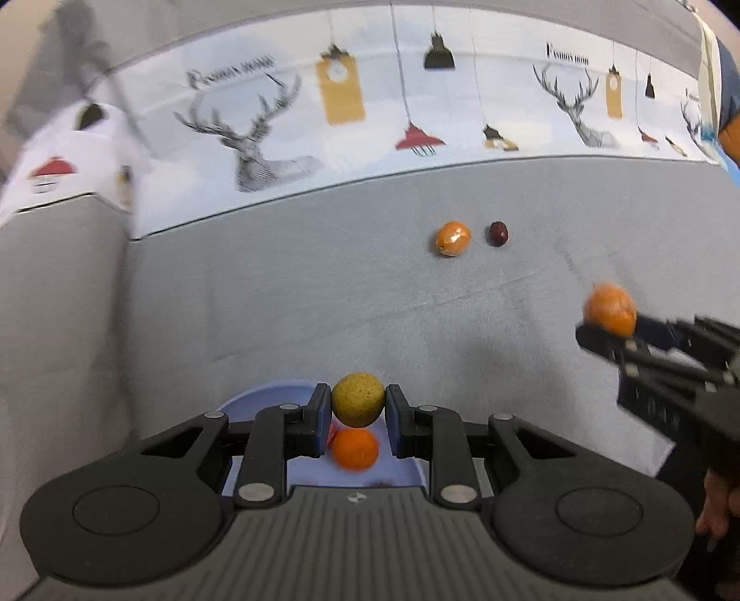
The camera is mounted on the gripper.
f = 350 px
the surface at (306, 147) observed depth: 18 in.
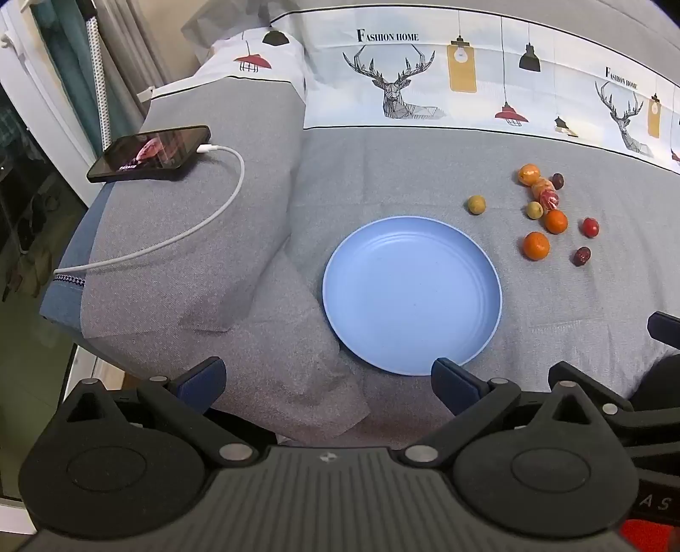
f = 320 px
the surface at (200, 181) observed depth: 11 in.
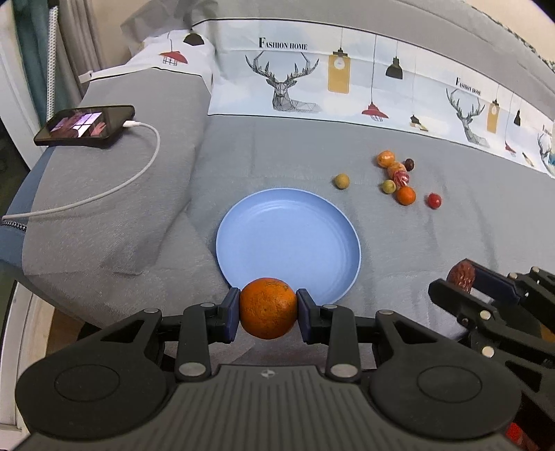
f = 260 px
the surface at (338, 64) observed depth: 22 in.
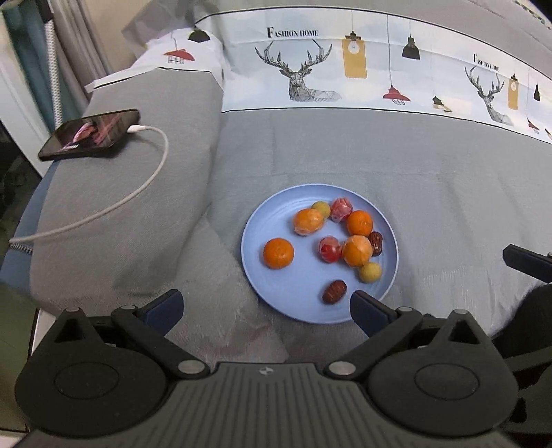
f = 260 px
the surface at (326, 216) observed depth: 13 in.
